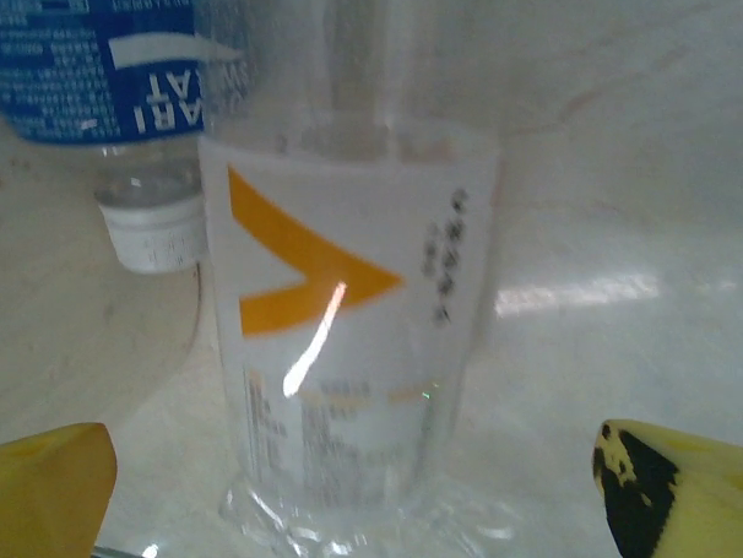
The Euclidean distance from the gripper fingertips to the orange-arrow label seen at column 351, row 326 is 2.3 cm.
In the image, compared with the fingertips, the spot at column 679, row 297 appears higher.
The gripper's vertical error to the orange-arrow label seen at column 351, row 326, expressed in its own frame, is 2.1 cm up.
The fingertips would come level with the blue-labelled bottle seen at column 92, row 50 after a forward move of 3.8 cm.
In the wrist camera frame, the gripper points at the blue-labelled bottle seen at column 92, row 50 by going up.
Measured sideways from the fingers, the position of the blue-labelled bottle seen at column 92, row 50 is 5.3 cm to the left.
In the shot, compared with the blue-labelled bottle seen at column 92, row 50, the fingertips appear lower.
